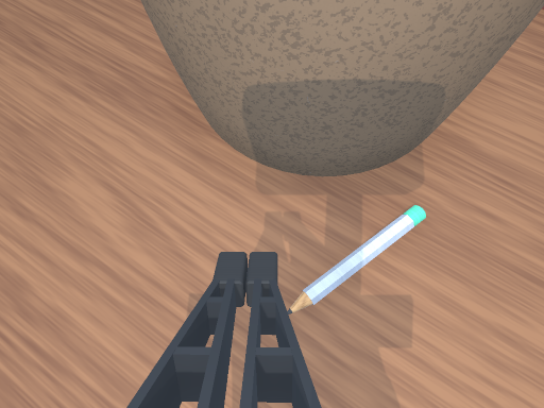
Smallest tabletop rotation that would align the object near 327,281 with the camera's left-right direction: 36°
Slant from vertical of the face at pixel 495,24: 3°
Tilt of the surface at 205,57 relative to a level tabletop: 86°
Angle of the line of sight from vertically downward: 25°
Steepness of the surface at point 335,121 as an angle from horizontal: 85°
